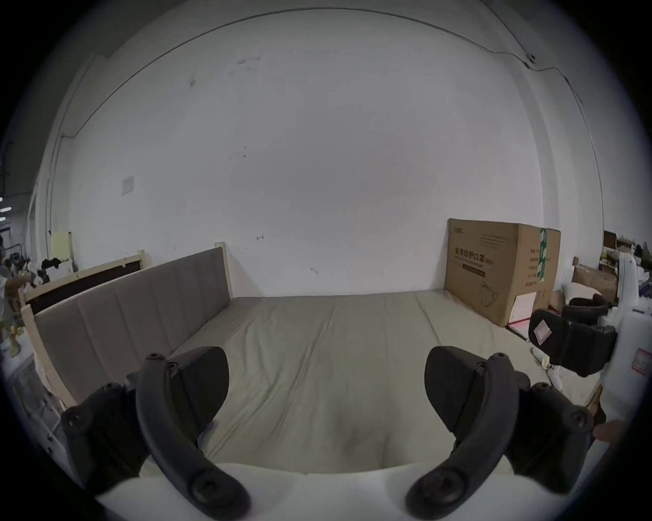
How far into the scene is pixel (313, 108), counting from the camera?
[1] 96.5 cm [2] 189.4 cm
[1]
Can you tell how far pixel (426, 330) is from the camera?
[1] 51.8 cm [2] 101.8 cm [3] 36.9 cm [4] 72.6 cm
[4]
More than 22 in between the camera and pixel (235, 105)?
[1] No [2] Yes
[2]
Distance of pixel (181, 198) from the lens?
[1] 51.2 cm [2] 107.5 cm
[2]
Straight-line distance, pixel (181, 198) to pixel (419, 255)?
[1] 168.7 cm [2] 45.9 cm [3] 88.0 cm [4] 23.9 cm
[1]
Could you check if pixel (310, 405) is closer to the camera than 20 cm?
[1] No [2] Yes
[1]
